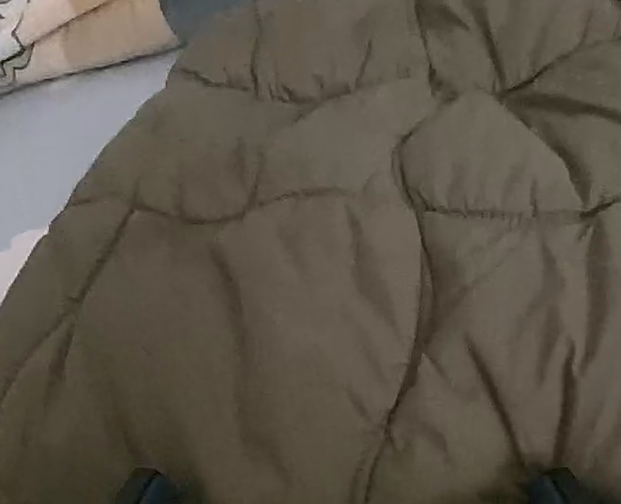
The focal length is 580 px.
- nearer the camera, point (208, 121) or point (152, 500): Point (152, 500)
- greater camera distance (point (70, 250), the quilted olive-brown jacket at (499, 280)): Point (70, 250)
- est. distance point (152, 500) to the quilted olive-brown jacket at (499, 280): 8.7cm
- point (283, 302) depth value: 13.8cm
